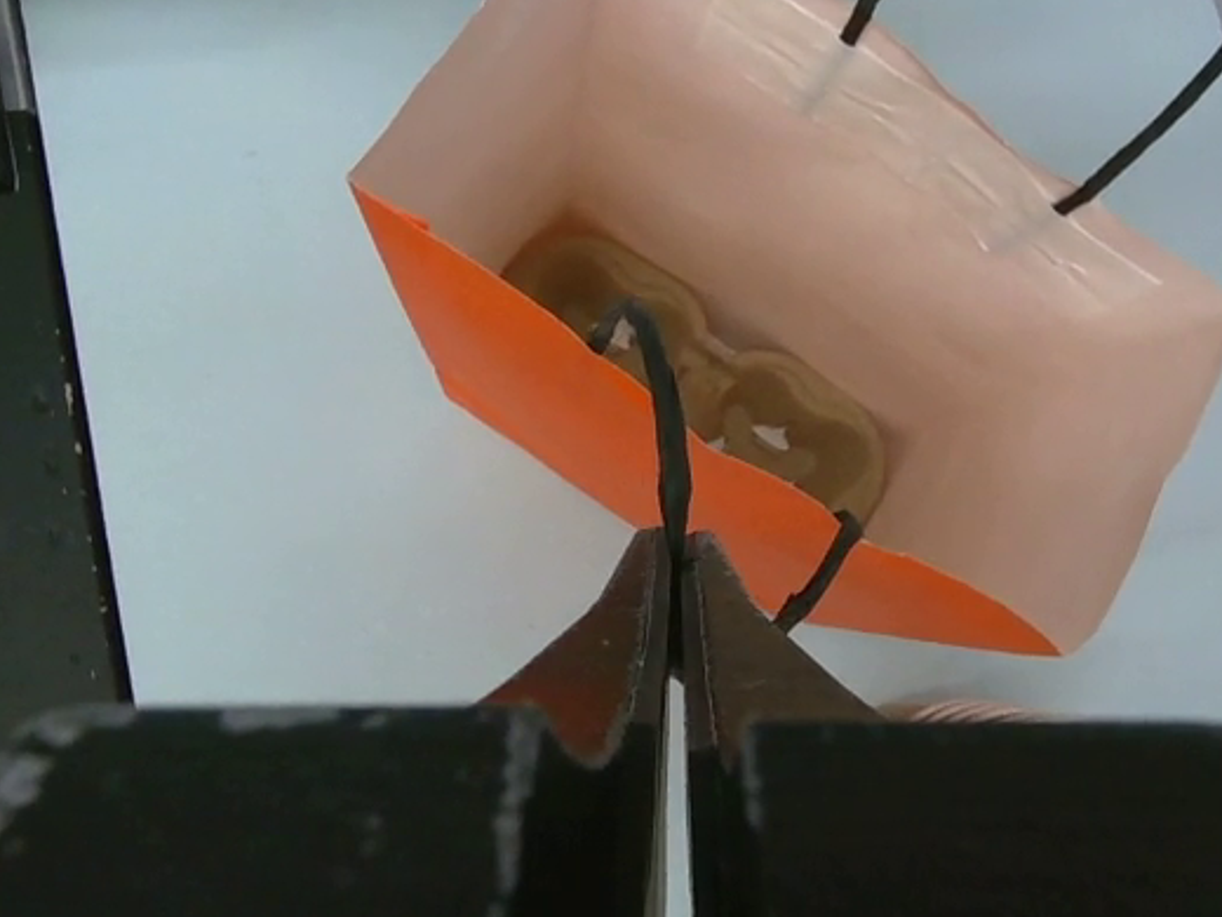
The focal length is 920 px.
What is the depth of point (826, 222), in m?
0.336
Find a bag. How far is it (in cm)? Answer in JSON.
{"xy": [652, 92], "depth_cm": 31.9}
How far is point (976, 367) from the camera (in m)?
0.346
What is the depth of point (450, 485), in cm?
46.5
